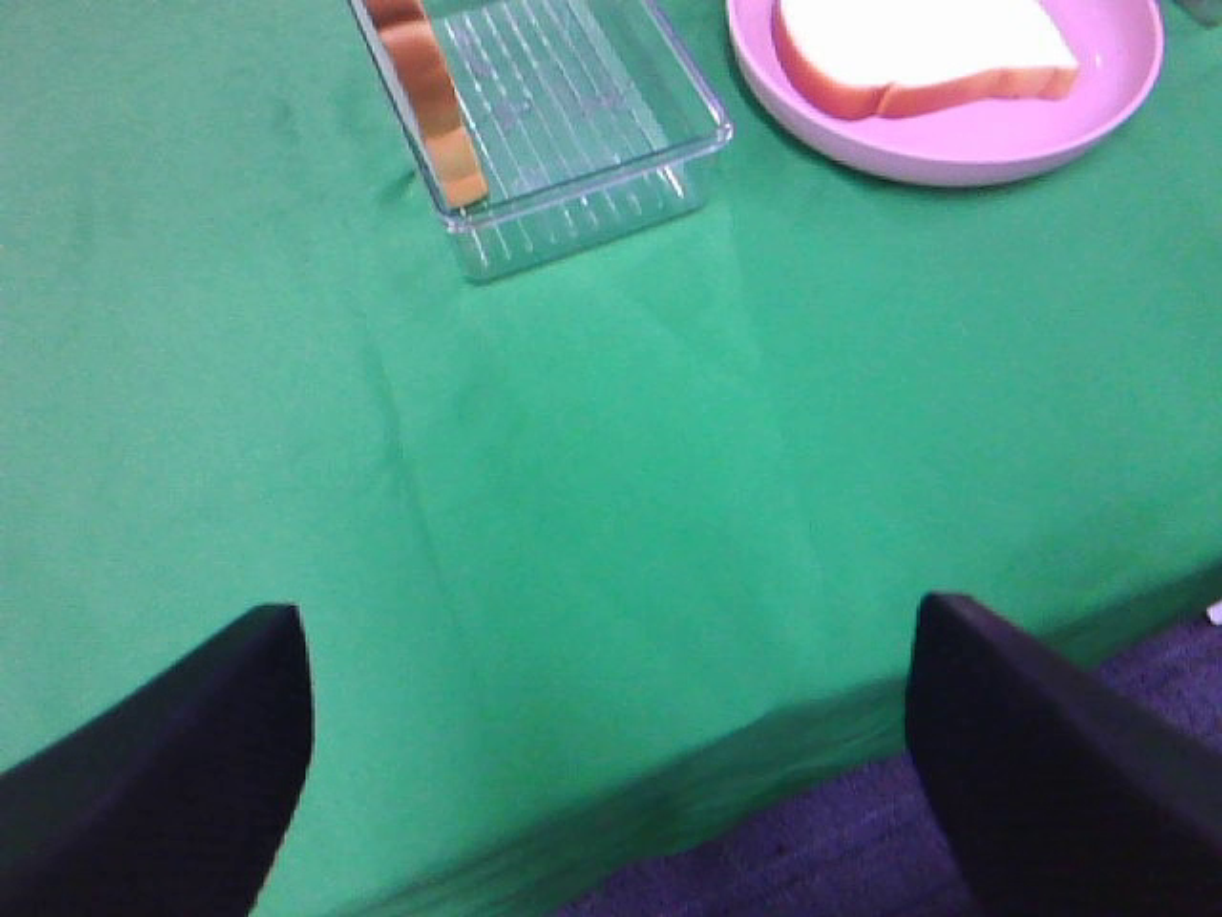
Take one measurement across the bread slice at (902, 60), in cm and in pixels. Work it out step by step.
Actual span ≈ 14.1 cm
Endpoints: (779, 60), (1075, 60)
Span in pixels = 1075 − 779 = 296 px
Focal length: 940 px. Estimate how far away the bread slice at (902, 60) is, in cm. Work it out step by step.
Depth = focal length × actual span ÷ span in pixels = 940 × 14.1 ÷ 296 = 44.8 cm
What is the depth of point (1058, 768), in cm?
8.7
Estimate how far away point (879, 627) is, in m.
0.35
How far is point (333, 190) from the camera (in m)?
0.45
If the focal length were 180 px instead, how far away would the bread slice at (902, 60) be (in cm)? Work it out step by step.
Depth = focal length × actual span ÷ span in pixels = 180 × 14.1 ÷ 296 = 8.6 cm
